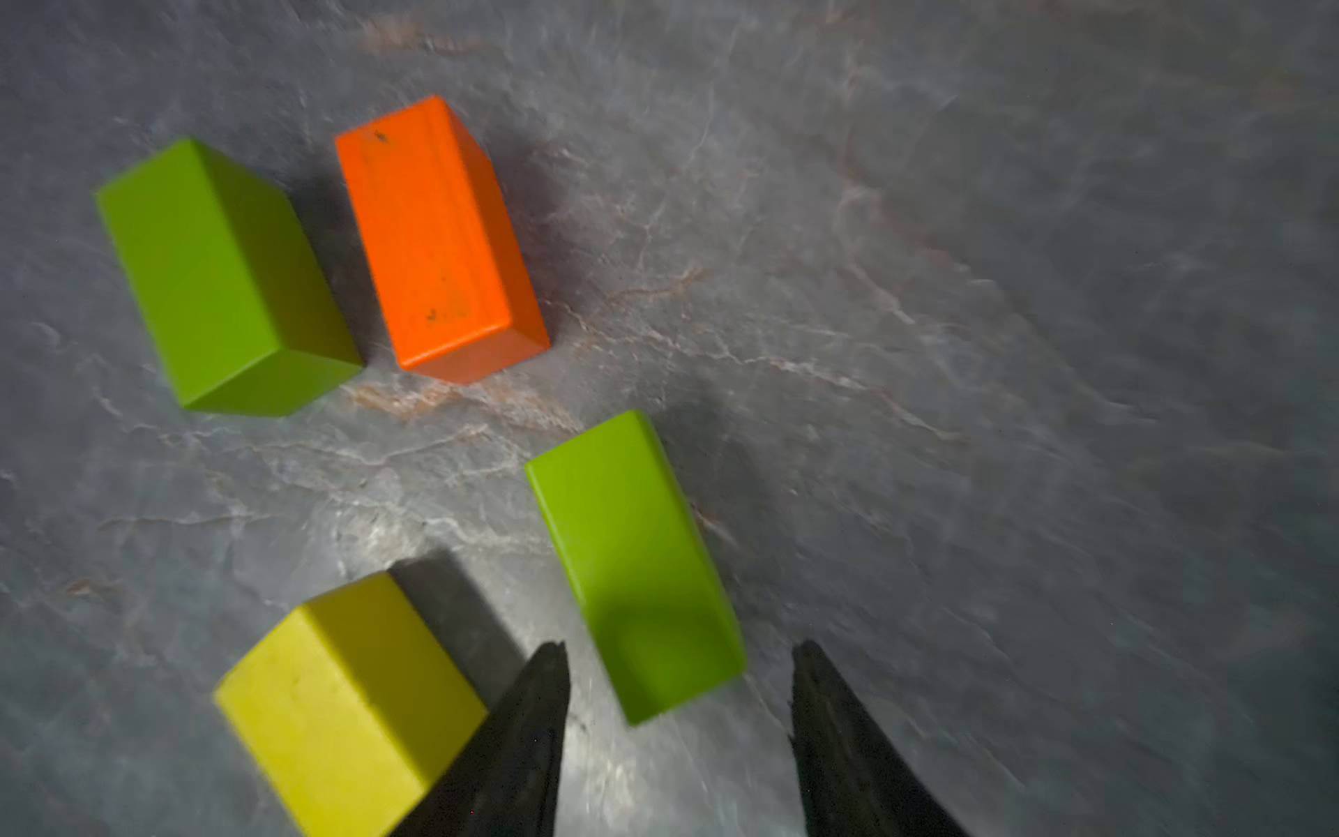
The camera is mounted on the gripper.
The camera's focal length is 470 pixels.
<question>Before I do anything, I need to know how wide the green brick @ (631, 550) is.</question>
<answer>Approximately 3.1 centimetres</answer>
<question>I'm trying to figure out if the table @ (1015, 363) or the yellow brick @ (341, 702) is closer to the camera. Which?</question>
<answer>The yellow brick</answer>
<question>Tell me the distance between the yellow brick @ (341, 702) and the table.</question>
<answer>Approximately 19.1 centimetres</answer>
